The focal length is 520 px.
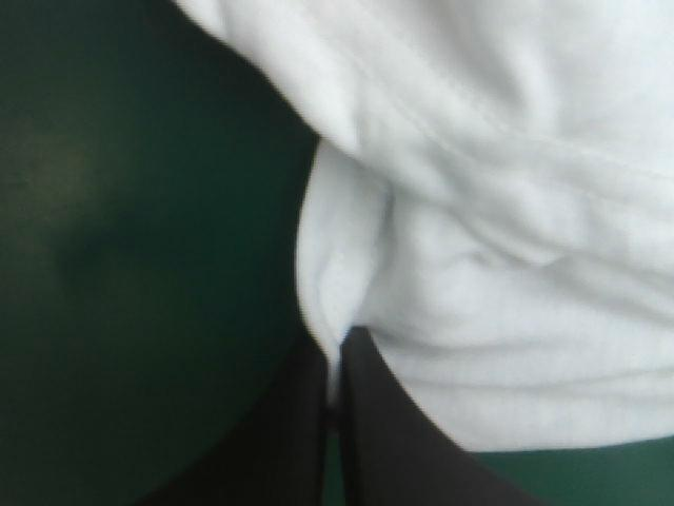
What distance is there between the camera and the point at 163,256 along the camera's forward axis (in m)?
0.104

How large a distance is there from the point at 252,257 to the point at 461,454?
5.4cm

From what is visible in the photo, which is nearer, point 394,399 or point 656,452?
point 394,399

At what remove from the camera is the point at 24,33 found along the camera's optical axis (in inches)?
3.41

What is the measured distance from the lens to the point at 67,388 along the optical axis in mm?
114

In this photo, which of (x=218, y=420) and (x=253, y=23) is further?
(x=218, y=420)

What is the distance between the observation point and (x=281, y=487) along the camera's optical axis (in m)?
0.061

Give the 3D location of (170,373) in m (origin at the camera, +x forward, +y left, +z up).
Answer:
(0.115, 0.036, -0.032)

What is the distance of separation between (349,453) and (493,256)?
4.6cm

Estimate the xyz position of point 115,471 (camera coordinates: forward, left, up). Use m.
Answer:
(0.124, 0.051, -0.058)

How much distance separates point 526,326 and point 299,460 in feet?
0.215

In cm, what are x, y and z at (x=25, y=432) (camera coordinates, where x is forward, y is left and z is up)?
(11.7, 6.8, -4.6)

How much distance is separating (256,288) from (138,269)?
0.078 ft

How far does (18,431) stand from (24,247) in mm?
46

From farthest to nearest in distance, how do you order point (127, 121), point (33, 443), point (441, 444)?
point (33, 443)
point (127, 121)
point (441, 444)

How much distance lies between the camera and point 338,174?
0.323 ft

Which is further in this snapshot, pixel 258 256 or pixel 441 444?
pixel 258 256

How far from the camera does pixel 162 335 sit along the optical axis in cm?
11.1

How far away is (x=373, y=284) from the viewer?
0.110 metres

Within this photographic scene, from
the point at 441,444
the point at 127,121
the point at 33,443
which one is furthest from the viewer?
the point at 33,443

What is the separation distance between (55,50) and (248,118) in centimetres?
3.3

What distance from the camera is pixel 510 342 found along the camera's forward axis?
11.6 cm

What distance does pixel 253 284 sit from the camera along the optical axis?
0.108 metres
